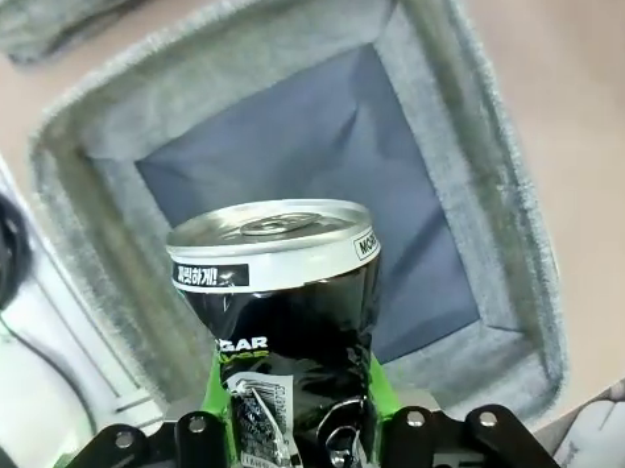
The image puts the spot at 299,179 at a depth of 0.29 m.
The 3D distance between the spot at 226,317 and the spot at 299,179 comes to 0.18 m.
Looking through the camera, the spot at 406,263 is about 0.31 m away.
